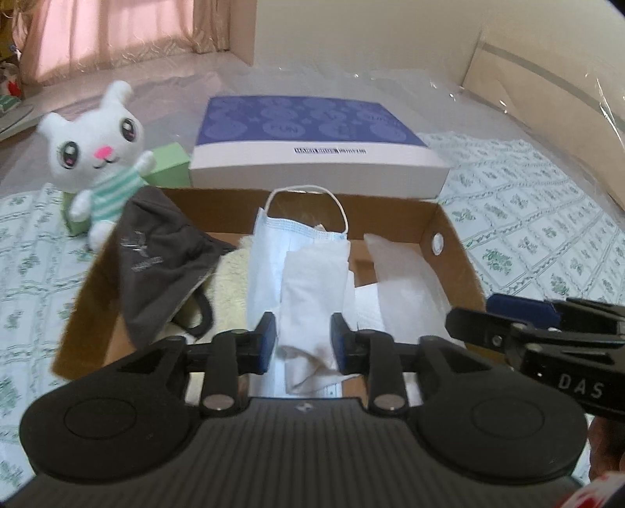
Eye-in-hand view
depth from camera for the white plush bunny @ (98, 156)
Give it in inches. 9.3 inches
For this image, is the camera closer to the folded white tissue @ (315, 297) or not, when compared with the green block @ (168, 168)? yes
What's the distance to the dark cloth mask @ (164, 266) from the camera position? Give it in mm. 205 millimeters
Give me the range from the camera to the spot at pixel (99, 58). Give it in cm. 110.8 centimeters
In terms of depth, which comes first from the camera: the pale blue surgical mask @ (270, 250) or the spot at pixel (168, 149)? the pale blue surgical mask @ (270, 250)
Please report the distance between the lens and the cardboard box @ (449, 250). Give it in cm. 27.6 centimeters
